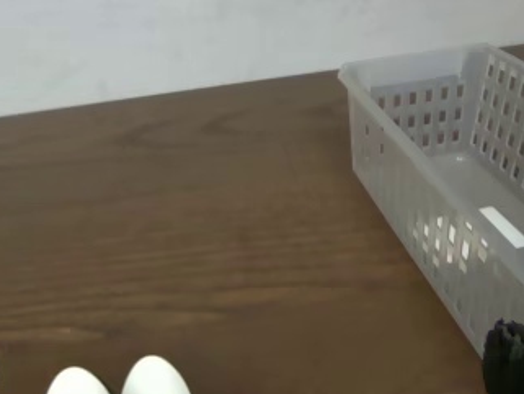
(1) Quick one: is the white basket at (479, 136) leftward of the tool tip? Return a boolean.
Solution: false
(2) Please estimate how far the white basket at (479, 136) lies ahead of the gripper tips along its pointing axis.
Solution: 0.324 metres
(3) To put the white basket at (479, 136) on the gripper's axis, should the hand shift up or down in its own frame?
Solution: down
